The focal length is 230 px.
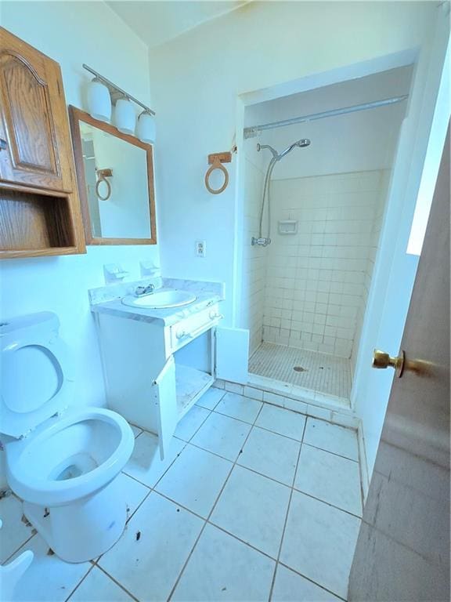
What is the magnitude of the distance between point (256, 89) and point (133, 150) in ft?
2.81

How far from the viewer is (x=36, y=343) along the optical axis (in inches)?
39.4

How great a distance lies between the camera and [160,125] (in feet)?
5.41

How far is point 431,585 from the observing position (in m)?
0.32

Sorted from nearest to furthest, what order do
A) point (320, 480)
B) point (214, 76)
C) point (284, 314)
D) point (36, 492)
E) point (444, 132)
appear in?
point (36, 492), point (444, 132), point (320, 480), point (214, 76), point (284, 314)

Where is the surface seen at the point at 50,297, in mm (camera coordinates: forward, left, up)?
(1206, 910, 18)

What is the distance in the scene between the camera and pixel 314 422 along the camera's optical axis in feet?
5.24

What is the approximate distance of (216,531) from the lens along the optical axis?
100 centimetres

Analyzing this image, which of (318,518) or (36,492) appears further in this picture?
(318,518)

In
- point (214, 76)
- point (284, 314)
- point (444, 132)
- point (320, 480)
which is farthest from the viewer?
point (284, 314)

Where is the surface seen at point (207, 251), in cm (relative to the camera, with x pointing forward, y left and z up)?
(171, 14, 37)

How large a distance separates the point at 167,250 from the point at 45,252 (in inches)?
36.0

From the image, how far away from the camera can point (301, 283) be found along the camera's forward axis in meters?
2.47

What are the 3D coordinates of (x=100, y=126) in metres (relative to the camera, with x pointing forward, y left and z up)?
(1.34, 0.72, 1.01)

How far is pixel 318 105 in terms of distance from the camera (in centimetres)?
202

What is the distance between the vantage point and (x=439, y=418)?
0.37 m

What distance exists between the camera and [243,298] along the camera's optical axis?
2.01 m

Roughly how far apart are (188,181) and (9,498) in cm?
204

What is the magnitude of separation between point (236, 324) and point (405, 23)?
182 cm

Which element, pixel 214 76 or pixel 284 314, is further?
pixel 284 314

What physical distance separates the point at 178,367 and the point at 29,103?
1.74 metres

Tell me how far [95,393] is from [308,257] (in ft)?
7.15
